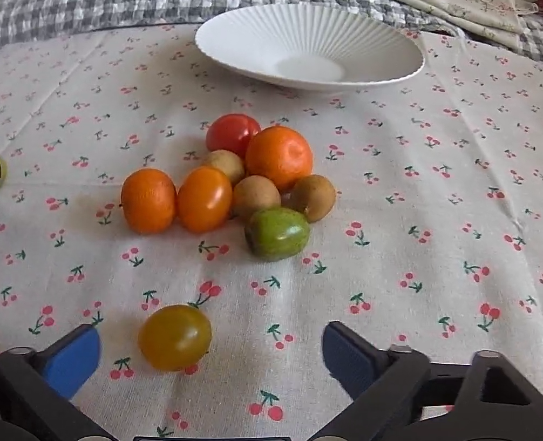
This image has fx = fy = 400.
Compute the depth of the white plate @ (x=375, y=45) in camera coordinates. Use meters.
About 0.383 m
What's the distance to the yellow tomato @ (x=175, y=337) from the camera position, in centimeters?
About 16.0 cm
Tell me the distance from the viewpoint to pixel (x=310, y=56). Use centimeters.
About 39.6 cm
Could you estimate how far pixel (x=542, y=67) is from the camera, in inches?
About 16.2 in
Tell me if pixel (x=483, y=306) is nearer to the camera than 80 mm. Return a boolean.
False
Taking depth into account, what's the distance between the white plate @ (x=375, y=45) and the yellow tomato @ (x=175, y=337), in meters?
About 0.354 m
